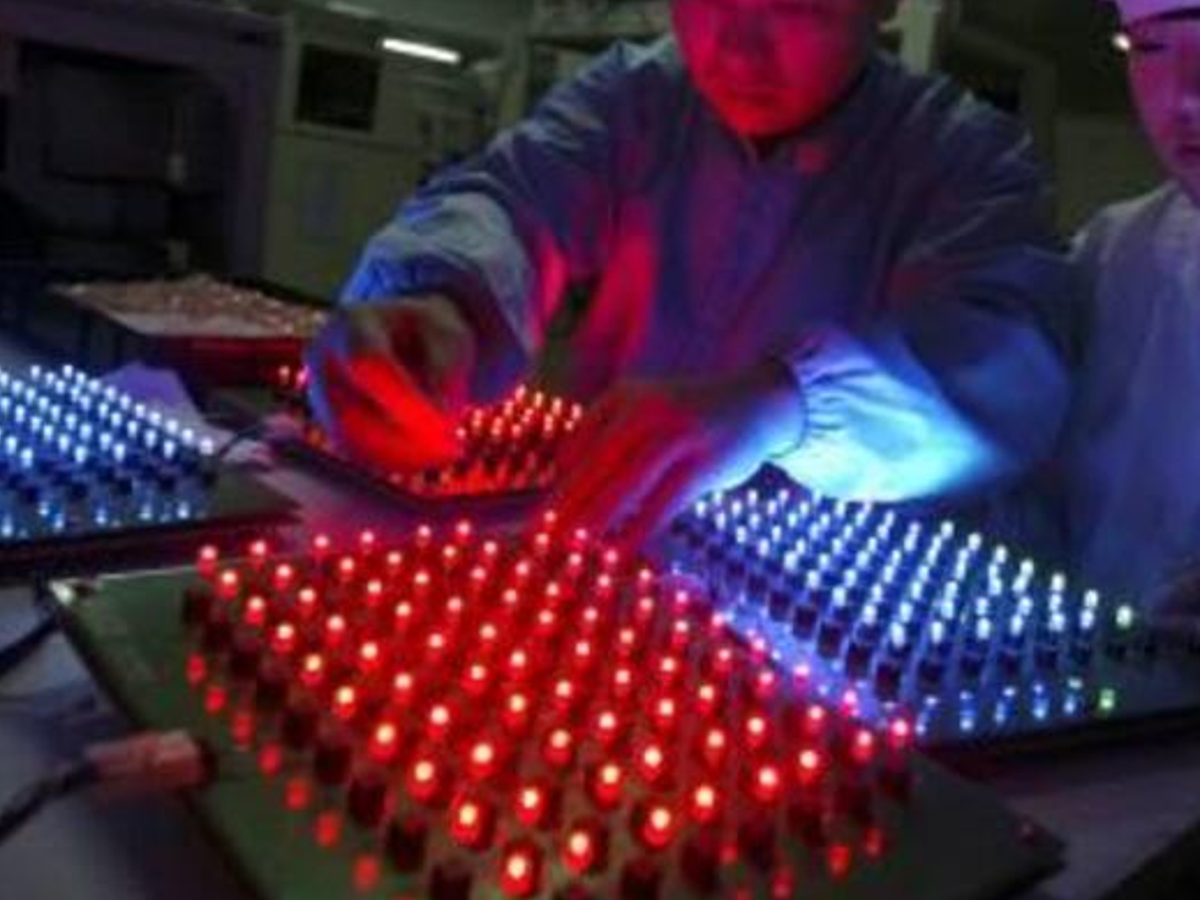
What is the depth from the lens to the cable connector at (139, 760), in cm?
50.2
